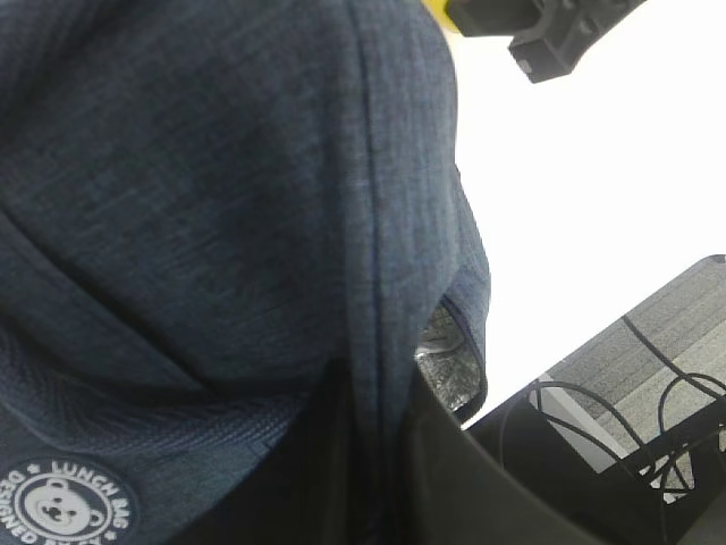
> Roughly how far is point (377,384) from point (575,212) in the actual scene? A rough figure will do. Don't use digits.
Three hundred sixteen millimetres
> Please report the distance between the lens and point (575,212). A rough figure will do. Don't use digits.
Three hundred seventy-six millimetres
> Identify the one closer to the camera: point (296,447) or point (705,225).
Point (296,447)
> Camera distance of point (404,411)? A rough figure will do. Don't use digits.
Ninety-eight millimetres
